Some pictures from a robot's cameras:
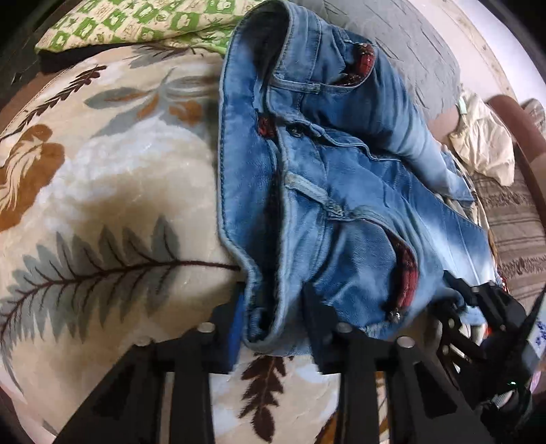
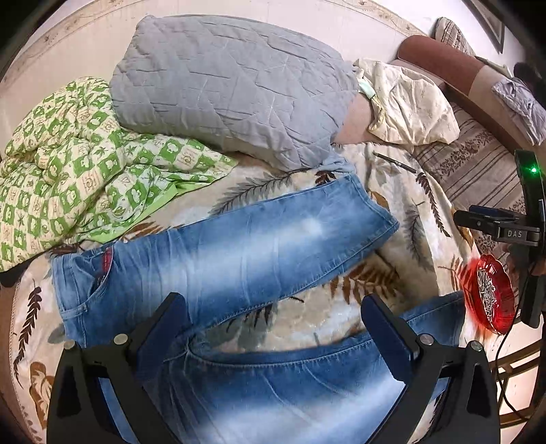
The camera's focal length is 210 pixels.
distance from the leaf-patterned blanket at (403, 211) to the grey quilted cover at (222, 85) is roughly 46cm
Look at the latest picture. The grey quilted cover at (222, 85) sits 31cm from the camera.
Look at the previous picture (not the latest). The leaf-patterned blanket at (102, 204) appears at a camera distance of 11cm.
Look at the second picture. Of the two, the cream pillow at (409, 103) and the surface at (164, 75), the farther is the cream pillow at (409, 103).
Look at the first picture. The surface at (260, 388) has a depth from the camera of 10cm.
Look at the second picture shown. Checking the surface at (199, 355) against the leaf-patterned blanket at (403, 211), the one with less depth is the surface at (199, 355).
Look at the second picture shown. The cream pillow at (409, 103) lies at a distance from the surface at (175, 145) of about 72cm.
